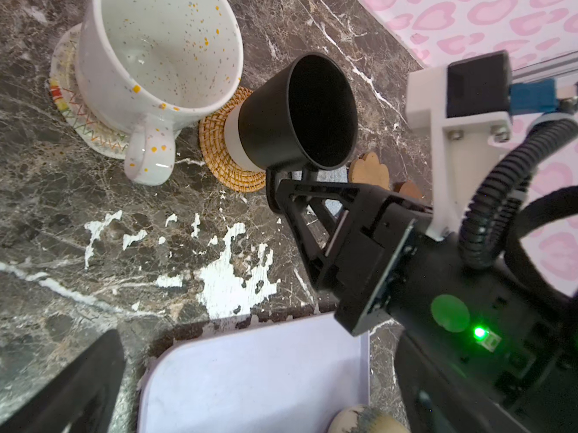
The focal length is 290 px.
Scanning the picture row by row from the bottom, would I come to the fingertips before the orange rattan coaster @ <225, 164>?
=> Yes
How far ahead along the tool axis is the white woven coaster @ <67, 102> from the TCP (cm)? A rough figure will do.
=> 15 centimetres
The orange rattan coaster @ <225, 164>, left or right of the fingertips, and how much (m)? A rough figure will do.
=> 0.03 metres to the left
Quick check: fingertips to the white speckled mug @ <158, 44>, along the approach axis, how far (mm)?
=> 205 millimetres
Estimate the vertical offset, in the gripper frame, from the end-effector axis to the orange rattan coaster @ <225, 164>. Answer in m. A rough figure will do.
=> 0.03 metres down
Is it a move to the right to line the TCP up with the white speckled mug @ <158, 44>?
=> No
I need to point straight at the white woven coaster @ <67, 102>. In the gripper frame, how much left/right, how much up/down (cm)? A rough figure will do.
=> 13 centimetres to the left, 4 centimetres up
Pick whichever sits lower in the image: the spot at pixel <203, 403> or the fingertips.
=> The spot at pixel <203, 403>
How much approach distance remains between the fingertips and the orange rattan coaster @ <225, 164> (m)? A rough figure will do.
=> 0.21 metres
